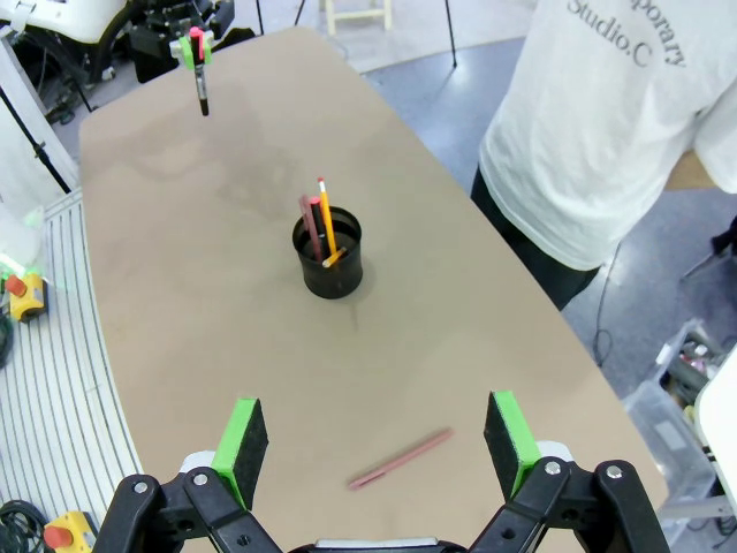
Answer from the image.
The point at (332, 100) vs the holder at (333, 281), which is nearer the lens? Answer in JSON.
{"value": "holder at (333, 281)"}

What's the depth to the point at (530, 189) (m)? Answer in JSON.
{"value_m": 0.673}

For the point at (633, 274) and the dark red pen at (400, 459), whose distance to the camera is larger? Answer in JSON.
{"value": "point at (633, 274)"}

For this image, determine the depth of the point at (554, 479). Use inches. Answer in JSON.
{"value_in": 3.7}

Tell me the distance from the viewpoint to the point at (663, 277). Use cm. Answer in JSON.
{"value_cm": 163.5}

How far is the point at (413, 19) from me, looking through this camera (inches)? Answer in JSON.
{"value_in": 101.3}

